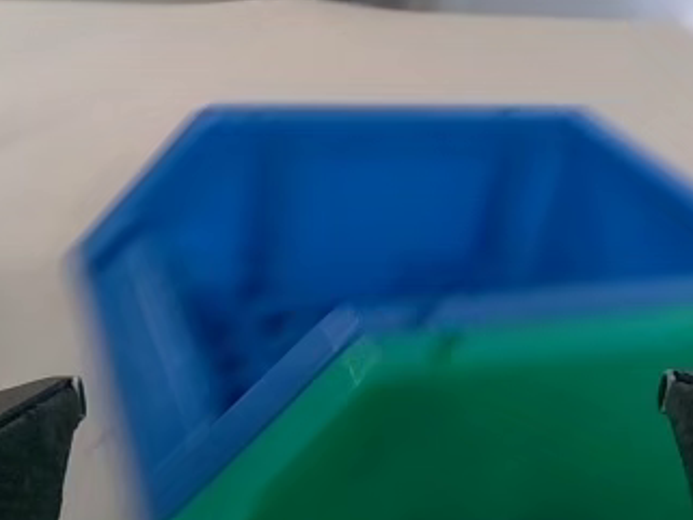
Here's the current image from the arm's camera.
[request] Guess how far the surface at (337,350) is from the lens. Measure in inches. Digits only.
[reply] 6.1
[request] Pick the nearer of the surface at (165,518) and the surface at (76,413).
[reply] surface at (76,413)
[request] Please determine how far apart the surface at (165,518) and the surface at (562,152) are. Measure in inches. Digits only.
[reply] 7.8
